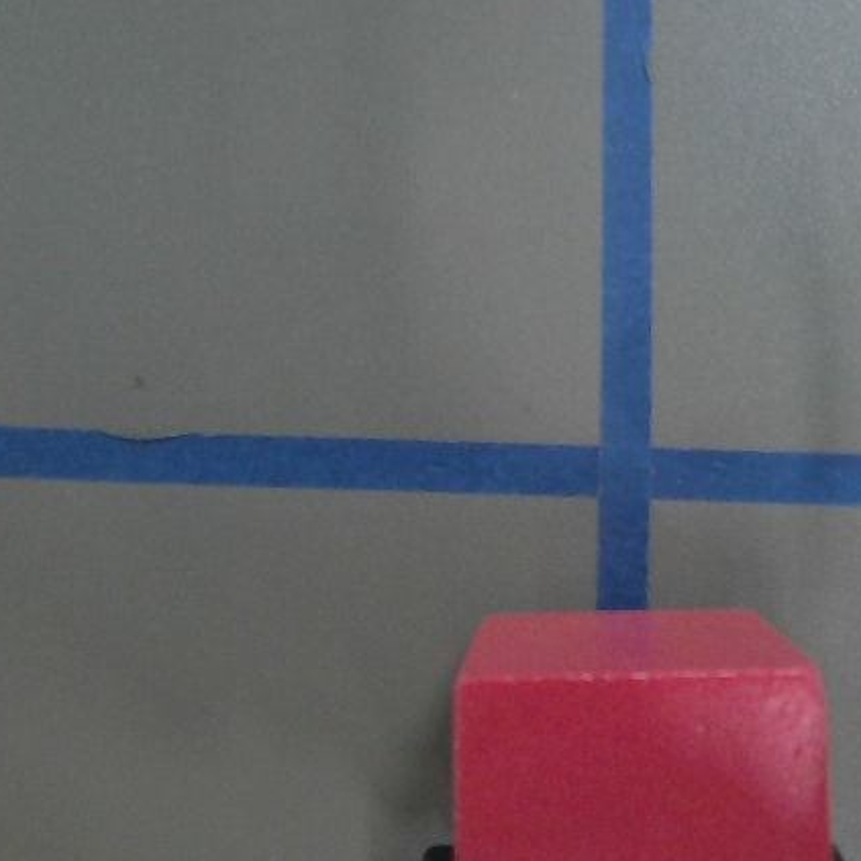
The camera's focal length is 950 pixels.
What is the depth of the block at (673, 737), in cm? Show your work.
Physical size ≈ 5.0 cm
Edge pixels: (456, 737), (827, 737)
Size in the image = 827 − 456 = 371 px
Depth = focal length × physical size ÷ size in the image = 950 × 5.0 ÷ 371 = 12.8 cm
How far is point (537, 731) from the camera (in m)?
0.127
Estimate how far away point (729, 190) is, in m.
0.191
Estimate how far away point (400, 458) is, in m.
0.186
